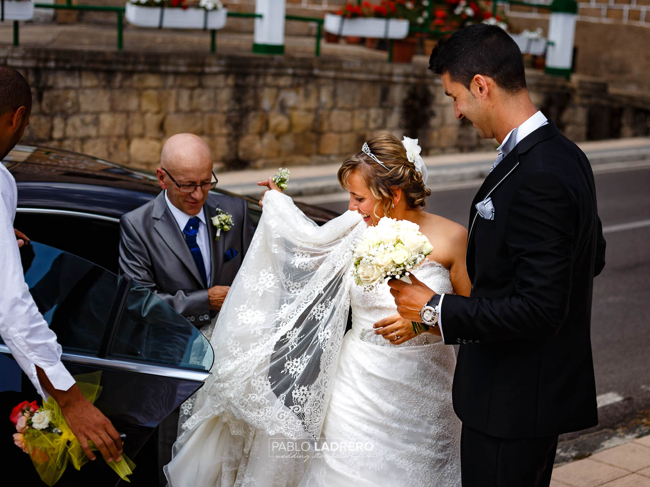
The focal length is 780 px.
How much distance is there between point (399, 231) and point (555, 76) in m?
14.4

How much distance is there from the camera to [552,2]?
53.6 feet

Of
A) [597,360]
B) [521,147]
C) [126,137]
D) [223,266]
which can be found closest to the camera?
[521,147]

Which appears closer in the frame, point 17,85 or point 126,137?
point 17,85

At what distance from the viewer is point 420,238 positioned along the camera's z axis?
2618mm

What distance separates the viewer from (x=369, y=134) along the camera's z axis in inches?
542

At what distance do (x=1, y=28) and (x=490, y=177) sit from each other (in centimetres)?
1305

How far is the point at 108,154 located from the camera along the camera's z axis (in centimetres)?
1149

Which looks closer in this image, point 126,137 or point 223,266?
point 223,266

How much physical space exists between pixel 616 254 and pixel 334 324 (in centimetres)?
635

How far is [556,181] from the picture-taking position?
231 centimetres

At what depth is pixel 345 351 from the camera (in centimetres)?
318

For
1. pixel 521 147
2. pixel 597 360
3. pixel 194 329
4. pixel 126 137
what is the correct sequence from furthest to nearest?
pixel 126 137
pixel 597 360
pixel 194 329
pixel 521 147

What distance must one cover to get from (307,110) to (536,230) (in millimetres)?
11018

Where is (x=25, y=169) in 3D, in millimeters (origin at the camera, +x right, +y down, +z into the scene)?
(-1635, -406, 4254)

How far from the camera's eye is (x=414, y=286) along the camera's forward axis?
103 inches

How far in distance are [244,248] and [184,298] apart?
511 mm

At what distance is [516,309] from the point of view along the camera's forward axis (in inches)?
90.9

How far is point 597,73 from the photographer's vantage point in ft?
64.1

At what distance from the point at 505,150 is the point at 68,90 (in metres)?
9.54

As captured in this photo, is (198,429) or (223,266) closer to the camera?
(198,429)

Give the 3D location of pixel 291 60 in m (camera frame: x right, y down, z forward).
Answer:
(-0.54, -2.96, 12.57)

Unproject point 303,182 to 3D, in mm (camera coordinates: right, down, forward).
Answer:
(-312, -906, 11562)
